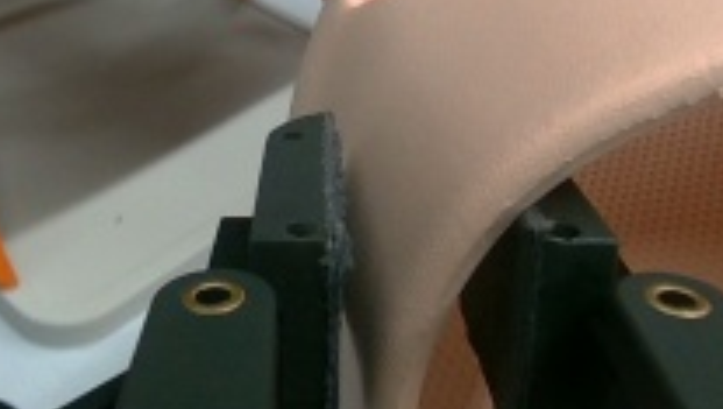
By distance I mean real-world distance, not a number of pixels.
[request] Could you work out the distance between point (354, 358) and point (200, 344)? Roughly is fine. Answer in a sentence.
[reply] The estimated distance from point (200, 344) to point (354, 358) is 0.03 m.
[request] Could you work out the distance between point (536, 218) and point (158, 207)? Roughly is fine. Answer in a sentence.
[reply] The estimated distance from point (158, 207) to point (536, 218) is 0.24 m.
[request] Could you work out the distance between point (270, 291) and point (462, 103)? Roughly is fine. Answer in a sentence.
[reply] The estimated distance from point (462, 103) to point (270, 291) is 0.03 m.
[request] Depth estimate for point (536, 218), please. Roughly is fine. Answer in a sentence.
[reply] The photo places point (536, 218) at a depth of 0.08 m.
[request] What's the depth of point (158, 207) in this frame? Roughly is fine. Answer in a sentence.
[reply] Point (158, 207) lies at roughly 0.29 m from the camera.
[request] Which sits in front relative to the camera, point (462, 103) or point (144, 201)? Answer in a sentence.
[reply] Between point (462, 103) and point (144, 201), the one closer to the camera is point (462, 103).
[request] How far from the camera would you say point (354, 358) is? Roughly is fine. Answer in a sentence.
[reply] From the lens, point (354, 358) is about 0.09 m away.
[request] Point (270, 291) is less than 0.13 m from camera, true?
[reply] Yes.
